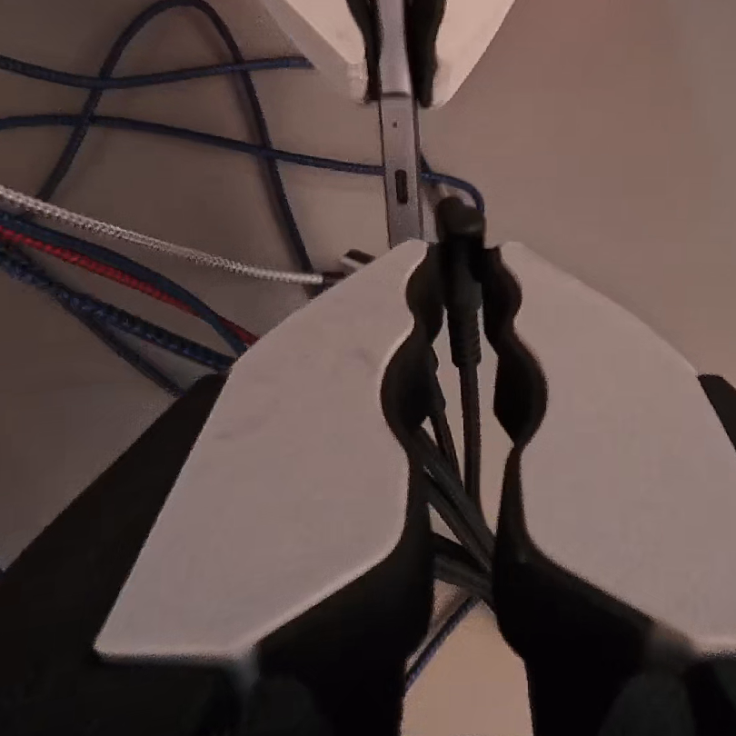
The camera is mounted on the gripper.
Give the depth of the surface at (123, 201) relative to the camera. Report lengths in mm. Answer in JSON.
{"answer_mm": 263}
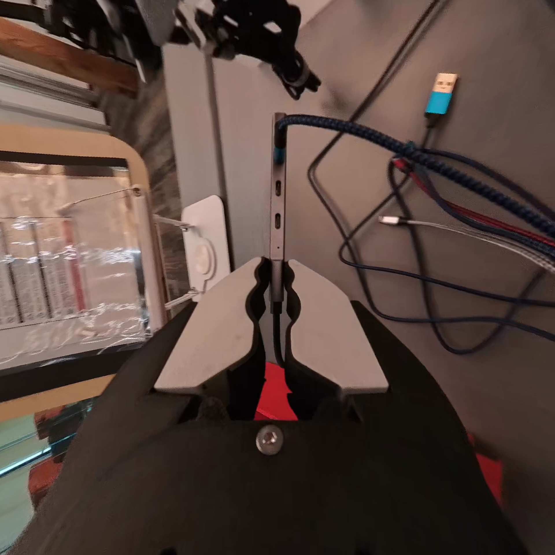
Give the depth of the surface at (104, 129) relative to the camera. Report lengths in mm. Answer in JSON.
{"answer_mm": 3264}
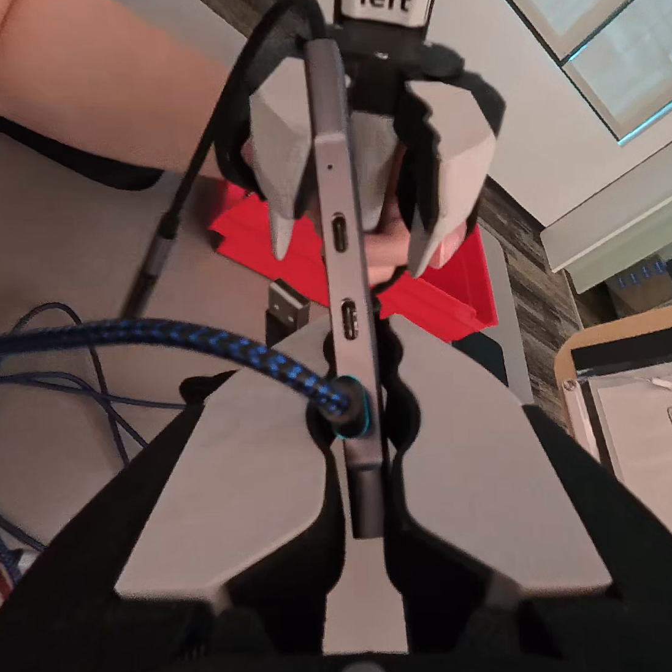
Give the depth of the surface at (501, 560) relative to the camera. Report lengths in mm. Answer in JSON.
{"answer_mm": 64}
